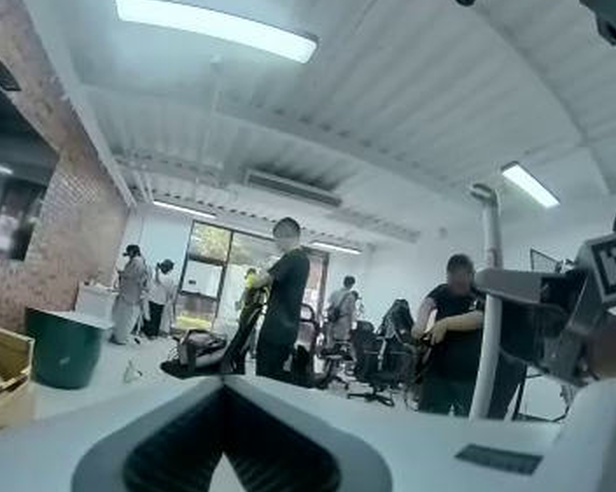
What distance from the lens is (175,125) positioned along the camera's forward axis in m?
2.829

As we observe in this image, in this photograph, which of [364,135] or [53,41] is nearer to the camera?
[53,41]

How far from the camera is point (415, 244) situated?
574.7cm

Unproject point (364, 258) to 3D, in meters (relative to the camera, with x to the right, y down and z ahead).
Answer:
(1.302, 0.279, 6.191)

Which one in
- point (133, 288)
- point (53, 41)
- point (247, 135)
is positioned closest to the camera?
point (53, 41)

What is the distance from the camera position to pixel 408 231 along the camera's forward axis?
576.1 cm

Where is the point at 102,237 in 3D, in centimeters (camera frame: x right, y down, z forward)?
(-339.3, -13.2, 349.4)

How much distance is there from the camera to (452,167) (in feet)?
10.923

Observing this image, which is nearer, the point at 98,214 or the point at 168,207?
the point at 98,214

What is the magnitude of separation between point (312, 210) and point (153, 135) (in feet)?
9.114

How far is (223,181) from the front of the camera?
357.0 centimetres

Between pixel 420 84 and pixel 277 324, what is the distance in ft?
7.650

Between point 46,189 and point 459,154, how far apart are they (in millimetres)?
4100

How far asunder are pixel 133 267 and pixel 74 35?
11.249ft

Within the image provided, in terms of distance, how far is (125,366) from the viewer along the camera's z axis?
263.2 cm

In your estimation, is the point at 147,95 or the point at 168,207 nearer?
the point at 147,95

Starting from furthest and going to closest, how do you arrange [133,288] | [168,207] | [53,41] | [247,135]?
[168,207]
[133,288]
[247,135]
[53,41]

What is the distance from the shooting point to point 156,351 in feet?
12.409

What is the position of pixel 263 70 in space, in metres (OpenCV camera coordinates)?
(-0.323, -1.572, 2.075)

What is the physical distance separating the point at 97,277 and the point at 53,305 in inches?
64.97

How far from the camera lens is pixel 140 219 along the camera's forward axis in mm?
4639

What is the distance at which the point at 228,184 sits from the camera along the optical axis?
362.8 cm

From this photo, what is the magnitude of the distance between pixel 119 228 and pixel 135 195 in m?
0.785
